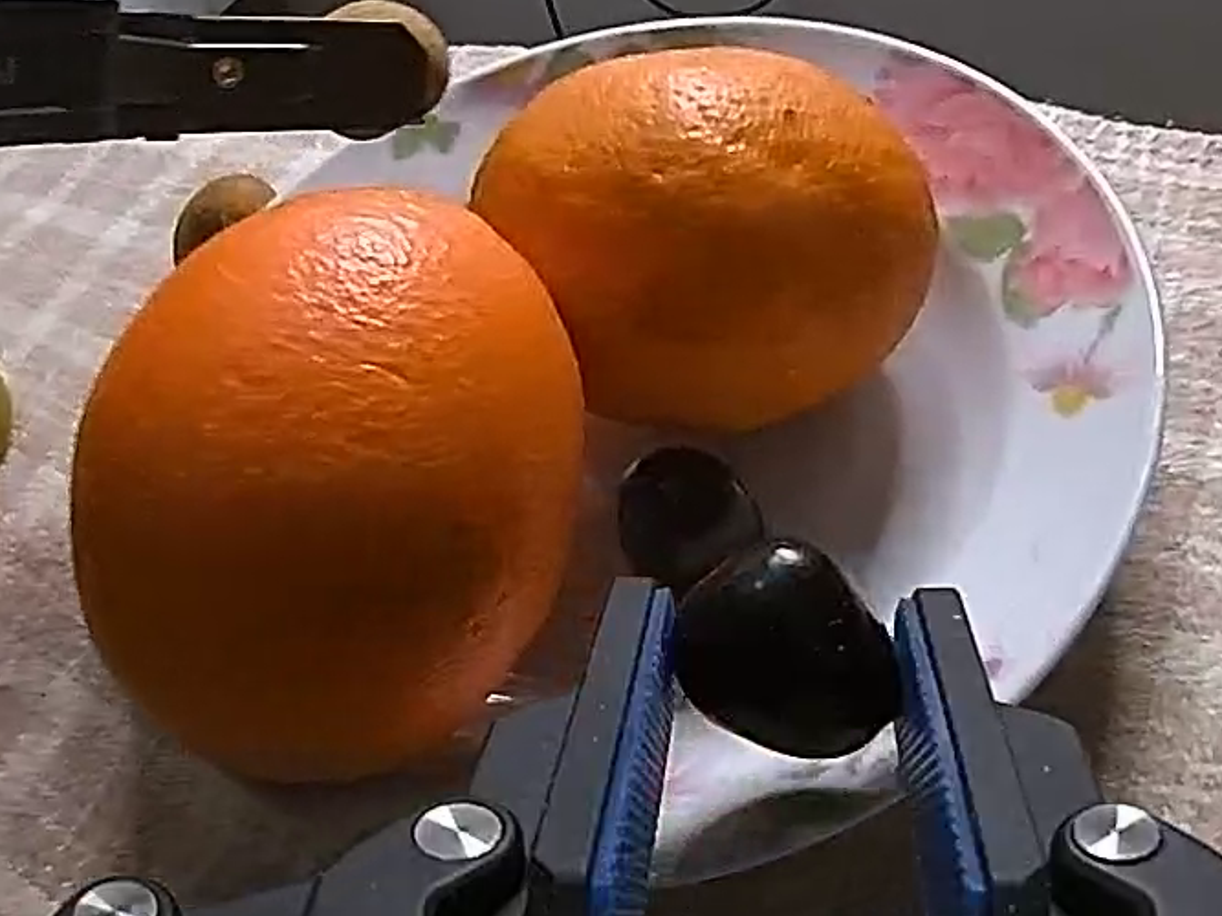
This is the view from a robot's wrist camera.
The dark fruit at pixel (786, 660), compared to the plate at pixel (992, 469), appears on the left side in the image.
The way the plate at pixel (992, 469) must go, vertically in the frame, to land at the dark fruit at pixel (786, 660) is down.
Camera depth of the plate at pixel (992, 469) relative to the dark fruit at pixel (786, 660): farther.
